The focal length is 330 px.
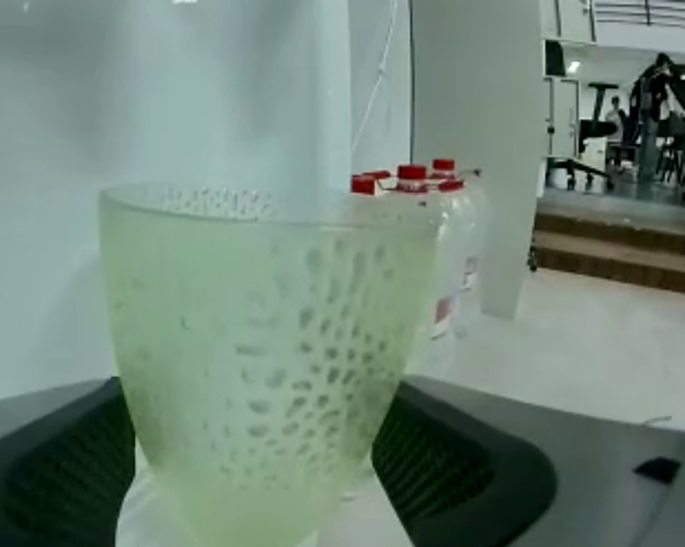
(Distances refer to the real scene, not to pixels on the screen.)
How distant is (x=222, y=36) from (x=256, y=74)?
0.068 feet

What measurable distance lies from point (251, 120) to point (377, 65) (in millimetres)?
1154

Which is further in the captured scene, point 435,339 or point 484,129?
point 484,129

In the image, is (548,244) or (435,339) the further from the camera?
(548,244)

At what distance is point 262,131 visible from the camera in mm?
126

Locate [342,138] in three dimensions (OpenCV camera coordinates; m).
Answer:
(0.002, -0.061, 0.145)

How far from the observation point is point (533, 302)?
1.316 m

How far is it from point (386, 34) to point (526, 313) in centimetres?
109.8

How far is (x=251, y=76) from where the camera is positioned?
11.7 centimetres

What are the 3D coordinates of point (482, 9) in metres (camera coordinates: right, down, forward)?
(0.490, -0.785, 0.862)

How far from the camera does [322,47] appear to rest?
11.8cm

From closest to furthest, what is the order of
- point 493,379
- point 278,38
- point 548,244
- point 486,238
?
point 278,38 → point 493,379 → point 486,238 → point 548,244

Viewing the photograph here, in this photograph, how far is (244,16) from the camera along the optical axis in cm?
10.7

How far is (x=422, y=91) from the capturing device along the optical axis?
1040 mm

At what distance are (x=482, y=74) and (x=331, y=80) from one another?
107.5 centimetres

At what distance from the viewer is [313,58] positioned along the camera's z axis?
0.119 meters

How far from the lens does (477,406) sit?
0.335 ft

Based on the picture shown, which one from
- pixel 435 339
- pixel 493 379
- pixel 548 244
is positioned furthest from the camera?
pixel 548 244

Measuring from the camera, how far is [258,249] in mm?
63

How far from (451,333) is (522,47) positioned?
854 mm

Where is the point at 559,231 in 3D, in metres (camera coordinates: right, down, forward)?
(1.224, -0.192, 1.820)

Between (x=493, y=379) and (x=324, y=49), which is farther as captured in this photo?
(x=493, y=379)

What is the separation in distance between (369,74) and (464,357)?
3.169 feet
